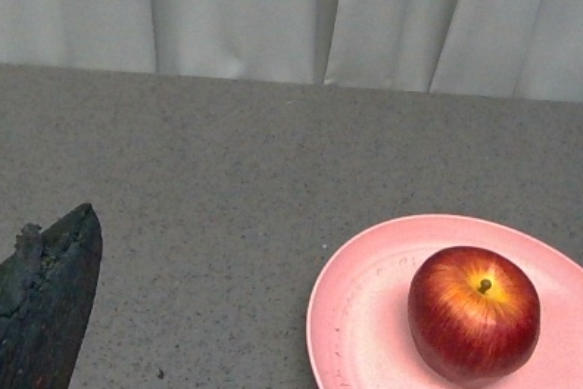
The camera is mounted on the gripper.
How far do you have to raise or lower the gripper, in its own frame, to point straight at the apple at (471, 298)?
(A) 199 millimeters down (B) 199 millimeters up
A
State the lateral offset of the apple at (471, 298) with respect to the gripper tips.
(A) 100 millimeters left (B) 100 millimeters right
B
